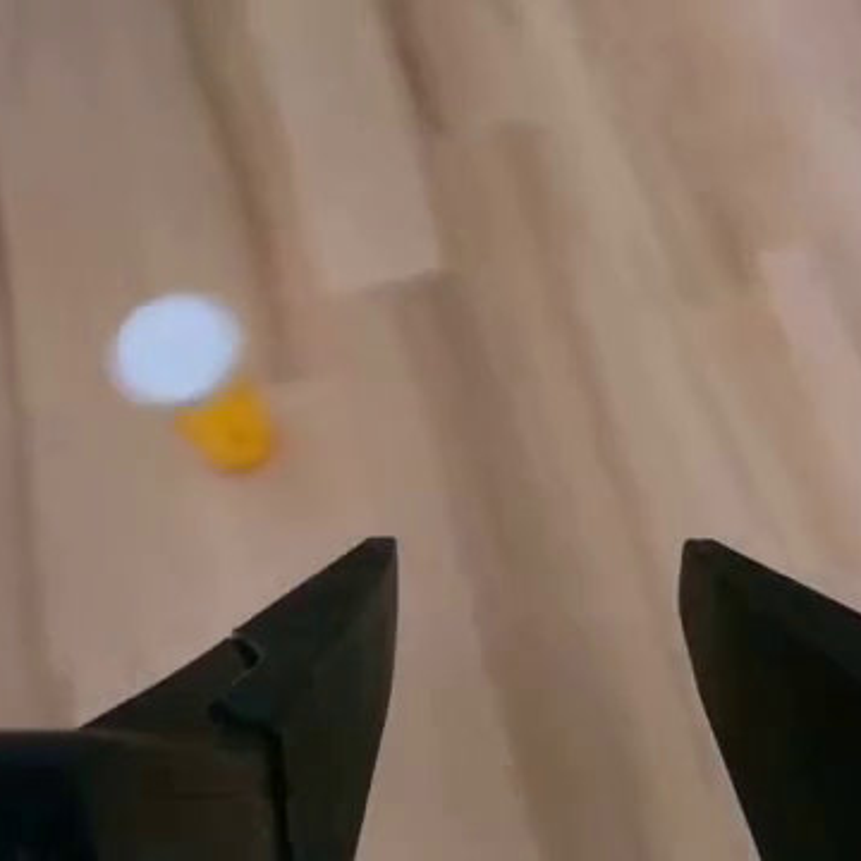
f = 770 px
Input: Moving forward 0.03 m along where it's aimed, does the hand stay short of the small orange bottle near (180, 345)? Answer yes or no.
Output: yes
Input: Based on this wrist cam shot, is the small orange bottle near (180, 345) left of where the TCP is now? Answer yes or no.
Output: yes
